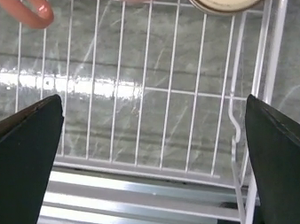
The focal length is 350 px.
- how far sideways is the rack at 139,73 from the tool tip
- Left 2.2 centimeters.
- Moving forward 32 centimeters along where it's aimed, does the hand stay short of the rack at 139,73? Reply YES or NO.
- NO.
